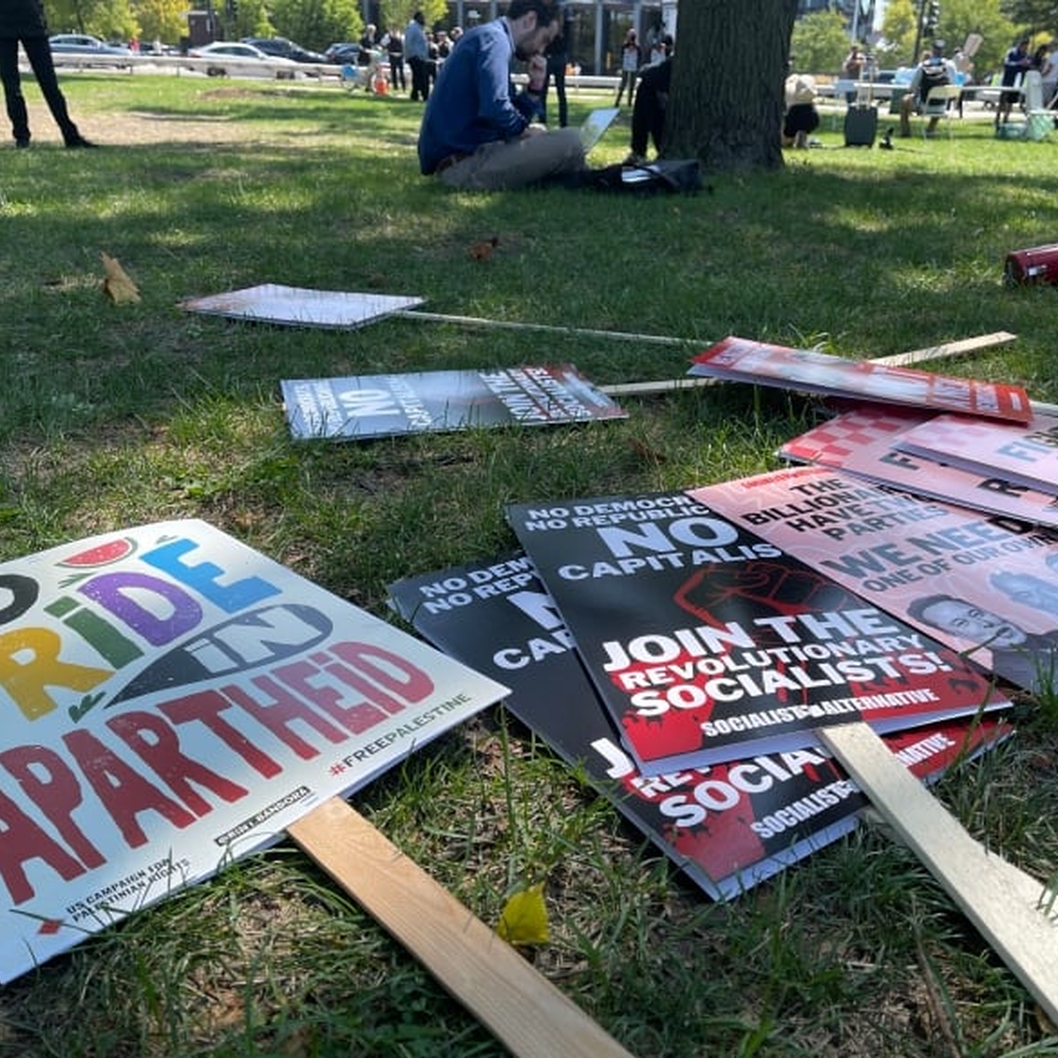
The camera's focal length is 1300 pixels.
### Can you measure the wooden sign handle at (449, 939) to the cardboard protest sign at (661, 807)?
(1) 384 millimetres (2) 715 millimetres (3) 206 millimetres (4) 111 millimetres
3

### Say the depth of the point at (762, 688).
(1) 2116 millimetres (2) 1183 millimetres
2

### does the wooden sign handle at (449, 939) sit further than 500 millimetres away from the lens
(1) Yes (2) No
1

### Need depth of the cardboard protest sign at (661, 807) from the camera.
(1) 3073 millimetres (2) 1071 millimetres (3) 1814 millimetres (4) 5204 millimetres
2

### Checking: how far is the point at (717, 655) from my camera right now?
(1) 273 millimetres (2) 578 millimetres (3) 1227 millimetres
3

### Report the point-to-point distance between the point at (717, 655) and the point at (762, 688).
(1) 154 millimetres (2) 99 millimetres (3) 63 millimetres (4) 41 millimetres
3

